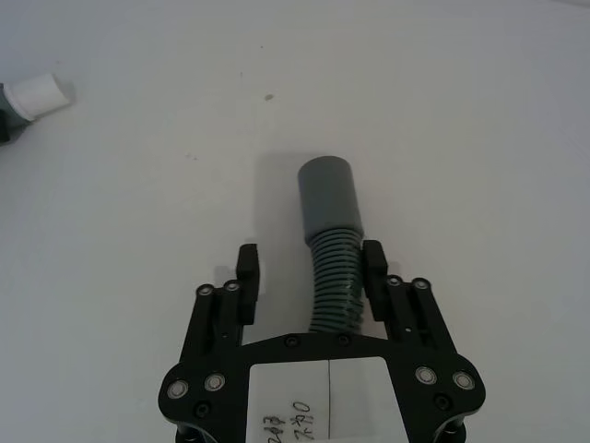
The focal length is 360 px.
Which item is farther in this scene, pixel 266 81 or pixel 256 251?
pixel 266 81

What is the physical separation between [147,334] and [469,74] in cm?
22.1

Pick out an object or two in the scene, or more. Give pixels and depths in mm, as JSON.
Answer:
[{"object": "grey sleeve", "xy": [327, 196], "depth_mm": 165}]

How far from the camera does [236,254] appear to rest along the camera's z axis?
0.173m

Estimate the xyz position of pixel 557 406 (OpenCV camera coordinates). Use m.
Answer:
(0.102, 0.072, 0.141)

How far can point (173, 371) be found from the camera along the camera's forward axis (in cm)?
10.9

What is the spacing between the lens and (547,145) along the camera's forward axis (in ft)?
0.615

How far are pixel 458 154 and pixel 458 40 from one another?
0.084 meters

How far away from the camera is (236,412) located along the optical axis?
96 mm

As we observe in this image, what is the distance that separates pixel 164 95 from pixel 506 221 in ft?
0.655

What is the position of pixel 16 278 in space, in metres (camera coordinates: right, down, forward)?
(-0.138, 0.028, 0.176)

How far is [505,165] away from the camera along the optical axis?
18.4cm

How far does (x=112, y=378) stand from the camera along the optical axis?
15.5 cm

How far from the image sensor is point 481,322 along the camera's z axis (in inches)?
6.09

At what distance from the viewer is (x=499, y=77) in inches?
8.15

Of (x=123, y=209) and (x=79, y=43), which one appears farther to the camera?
(x=79, y=43)

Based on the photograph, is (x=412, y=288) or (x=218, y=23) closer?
(x=412, y=288)
